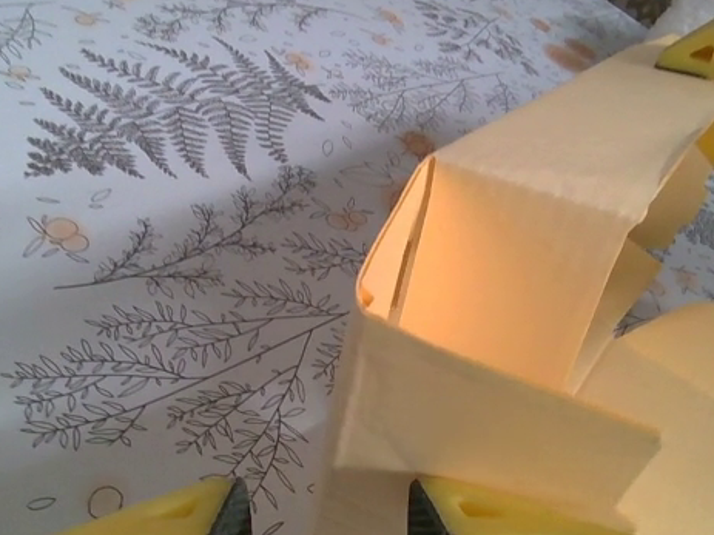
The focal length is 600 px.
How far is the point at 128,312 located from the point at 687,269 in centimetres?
28.5

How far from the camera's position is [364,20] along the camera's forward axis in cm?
39.7

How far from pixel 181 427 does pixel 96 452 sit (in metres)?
0.023

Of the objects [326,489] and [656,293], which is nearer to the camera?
[326,489]

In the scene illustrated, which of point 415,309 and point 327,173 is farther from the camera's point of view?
point 327,173

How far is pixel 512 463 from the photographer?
0.085m

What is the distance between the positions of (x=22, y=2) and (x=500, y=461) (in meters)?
0.300

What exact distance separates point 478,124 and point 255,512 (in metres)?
0.266

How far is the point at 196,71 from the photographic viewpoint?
0.286 m

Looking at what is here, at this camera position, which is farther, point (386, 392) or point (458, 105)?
point (458, 105)

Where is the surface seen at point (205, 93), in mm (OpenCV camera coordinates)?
(-70, -81, 277)

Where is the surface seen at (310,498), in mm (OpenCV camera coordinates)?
(-13, 64, 164)

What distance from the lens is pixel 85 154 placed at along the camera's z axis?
0.222 m

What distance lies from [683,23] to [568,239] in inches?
15.62

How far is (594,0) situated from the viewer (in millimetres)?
637

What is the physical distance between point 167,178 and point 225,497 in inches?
6.79

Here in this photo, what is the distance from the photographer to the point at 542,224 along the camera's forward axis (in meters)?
0.106

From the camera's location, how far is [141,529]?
71 millimetres

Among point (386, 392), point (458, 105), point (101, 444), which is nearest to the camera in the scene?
point (386, 392)

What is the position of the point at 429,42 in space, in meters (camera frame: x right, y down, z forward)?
(0.048, -0.151, 0.411)

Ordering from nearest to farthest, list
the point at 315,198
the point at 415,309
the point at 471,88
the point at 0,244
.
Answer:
the point at 415,309
the point at 0,244
the point at 315,198
the point at 471,88

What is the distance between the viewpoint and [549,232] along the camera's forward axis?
10.6 cm

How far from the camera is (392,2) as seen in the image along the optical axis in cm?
43.5
